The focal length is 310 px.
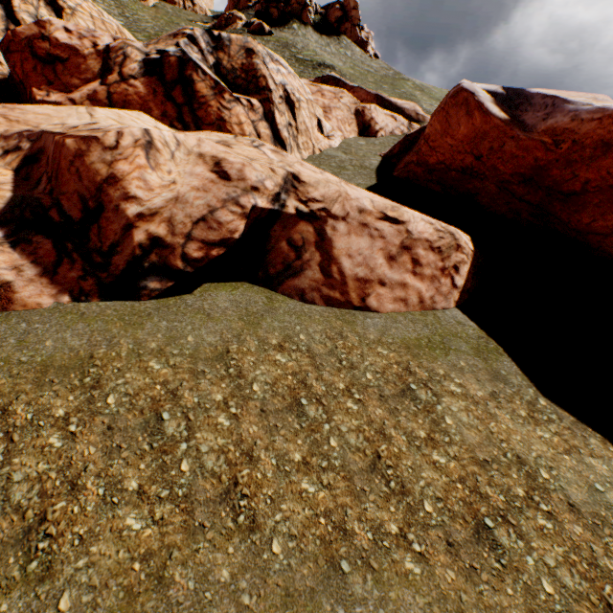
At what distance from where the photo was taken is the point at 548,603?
514cm

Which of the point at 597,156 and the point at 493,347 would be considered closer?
the point at 493,347

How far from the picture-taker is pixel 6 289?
727 centimetres

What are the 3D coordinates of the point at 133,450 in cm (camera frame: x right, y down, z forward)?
(-328, 273, 581)

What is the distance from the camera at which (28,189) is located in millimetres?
8477

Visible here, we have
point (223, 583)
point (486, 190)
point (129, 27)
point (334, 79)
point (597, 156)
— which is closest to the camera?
point (223, 583)

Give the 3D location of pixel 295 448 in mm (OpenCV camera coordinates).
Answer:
(-230, 2973, 6406)

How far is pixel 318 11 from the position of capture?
59.4 meters

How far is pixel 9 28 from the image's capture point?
725 inches

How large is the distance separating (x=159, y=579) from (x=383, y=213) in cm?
1099

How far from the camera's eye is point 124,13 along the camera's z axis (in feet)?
151

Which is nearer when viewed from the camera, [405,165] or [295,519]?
[295,519]

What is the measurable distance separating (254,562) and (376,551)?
211cm

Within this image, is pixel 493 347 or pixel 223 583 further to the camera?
pixel 493 347

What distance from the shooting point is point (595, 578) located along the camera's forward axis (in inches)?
216

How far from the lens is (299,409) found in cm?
709

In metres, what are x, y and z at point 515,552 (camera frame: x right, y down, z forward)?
(3.84, 4.51, 5.63)

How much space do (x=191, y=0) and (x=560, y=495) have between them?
289ft

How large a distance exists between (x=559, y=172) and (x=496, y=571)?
51.3 ft

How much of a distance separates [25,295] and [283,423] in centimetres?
697

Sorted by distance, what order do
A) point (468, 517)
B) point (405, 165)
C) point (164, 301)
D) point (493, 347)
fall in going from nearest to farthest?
point (468, 517)
point (164, 301)
point (493, 347)
point (405, 165)

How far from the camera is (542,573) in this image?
214 inches

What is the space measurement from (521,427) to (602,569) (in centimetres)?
269
